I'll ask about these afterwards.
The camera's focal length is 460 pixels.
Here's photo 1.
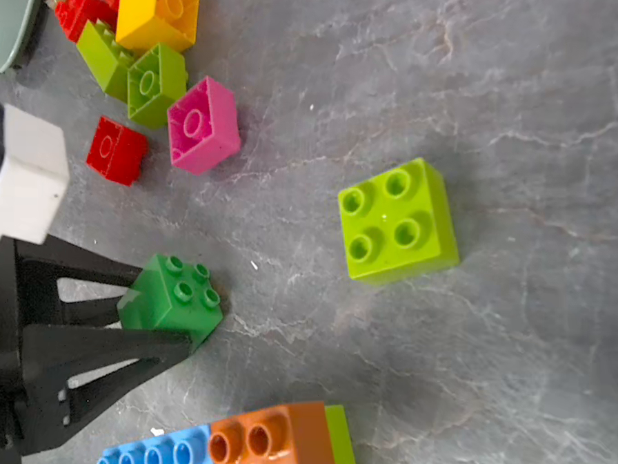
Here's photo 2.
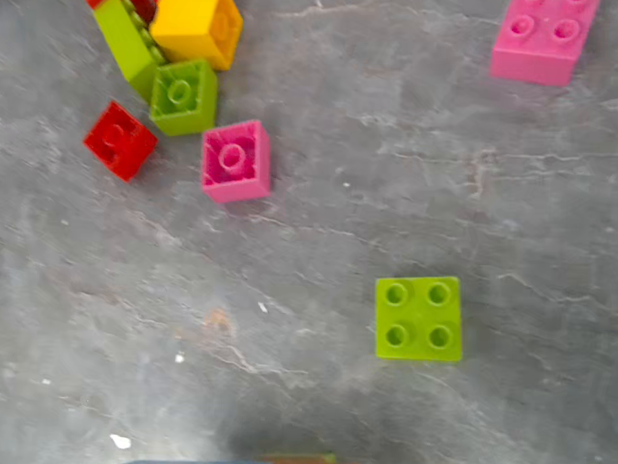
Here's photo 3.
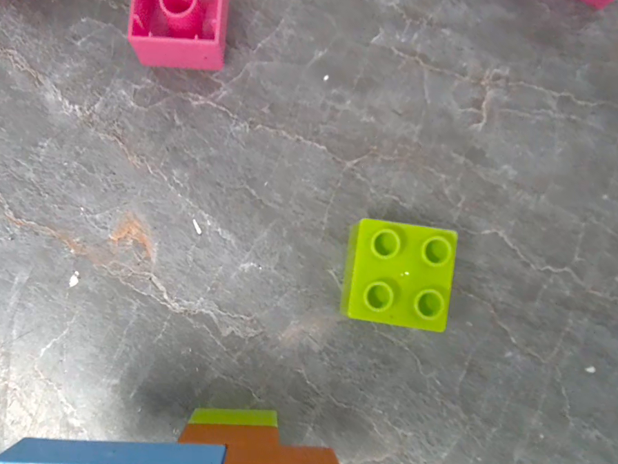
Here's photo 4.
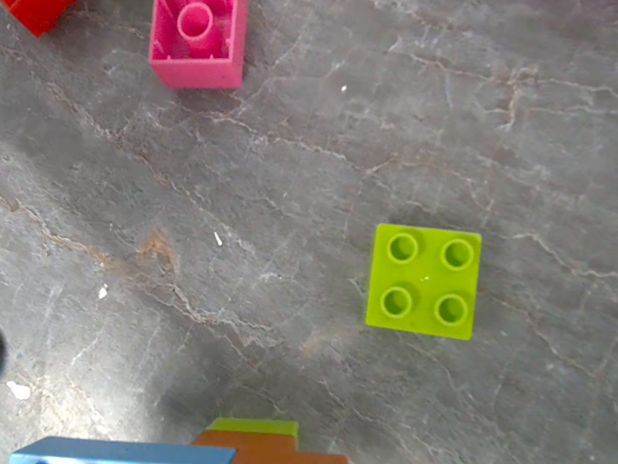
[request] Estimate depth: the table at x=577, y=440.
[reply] 0.167 metres
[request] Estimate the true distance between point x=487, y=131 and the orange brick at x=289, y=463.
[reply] 0.129 metres
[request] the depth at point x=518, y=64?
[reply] 0.187 metres
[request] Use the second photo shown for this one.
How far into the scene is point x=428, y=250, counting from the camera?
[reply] 0.227 metres
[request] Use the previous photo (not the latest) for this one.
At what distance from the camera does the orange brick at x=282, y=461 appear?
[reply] 0.123 metres
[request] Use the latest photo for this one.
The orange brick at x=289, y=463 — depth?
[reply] 0.122 metres
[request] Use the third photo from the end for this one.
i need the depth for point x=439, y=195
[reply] 0.233 metres
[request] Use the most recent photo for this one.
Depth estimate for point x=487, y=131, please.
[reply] 0.184 metres
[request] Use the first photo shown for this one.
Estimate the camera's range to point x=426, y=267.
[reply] 0.167 metres
